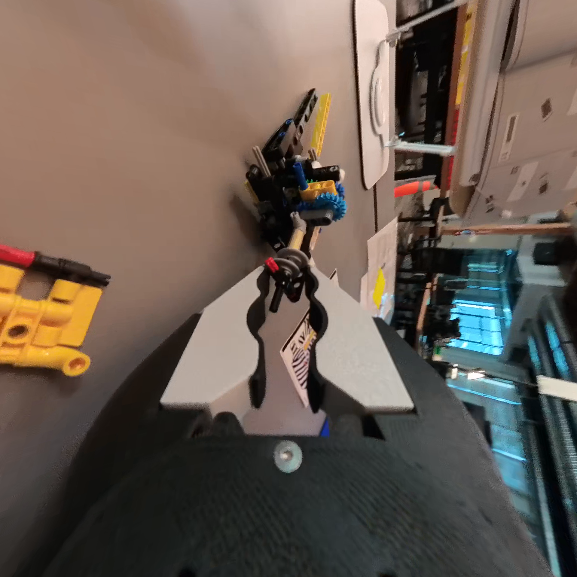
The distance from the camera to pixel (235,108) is 0.15 m.
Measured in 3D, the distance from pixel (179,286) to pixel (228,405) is 0.09 m.
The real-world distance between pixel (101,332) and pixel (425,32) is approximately 2.36 m.
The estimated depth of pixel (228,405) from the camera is 0.07 m.
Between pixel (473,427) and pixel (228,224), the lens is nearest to pixel (473,427).
